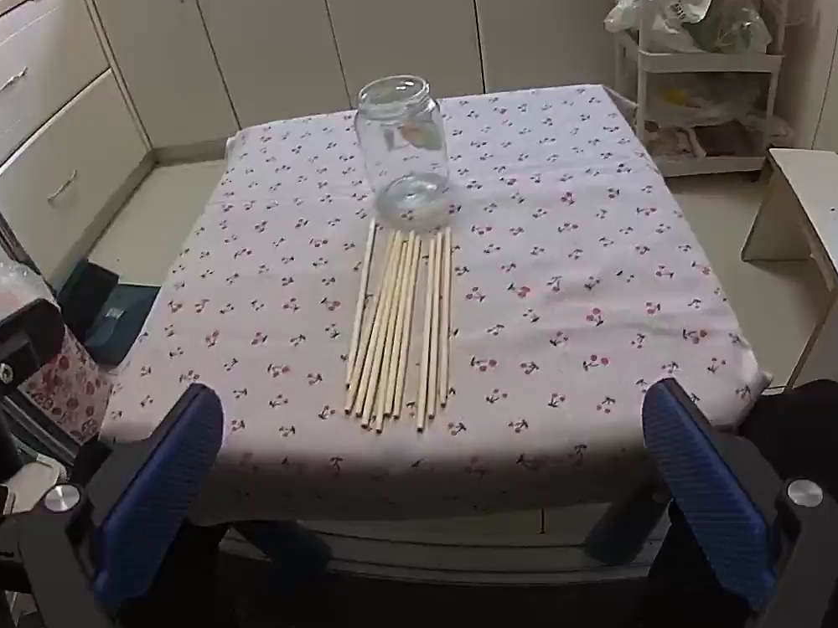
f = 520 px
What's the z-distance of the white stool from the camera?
67.1cm.
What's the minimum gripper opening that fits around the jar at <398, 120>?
8.0cm.
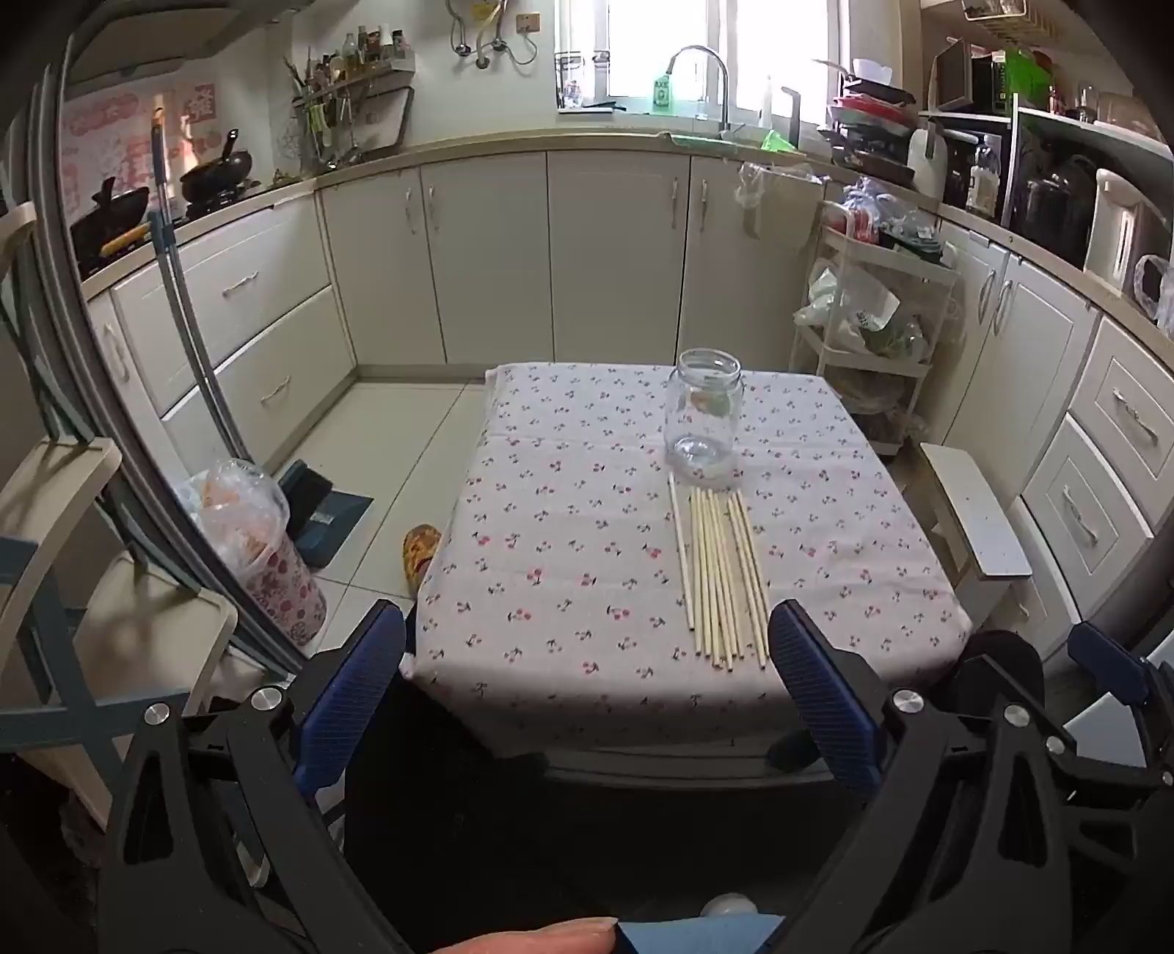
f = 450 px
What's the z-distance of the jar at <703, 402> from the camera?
45.2cm.
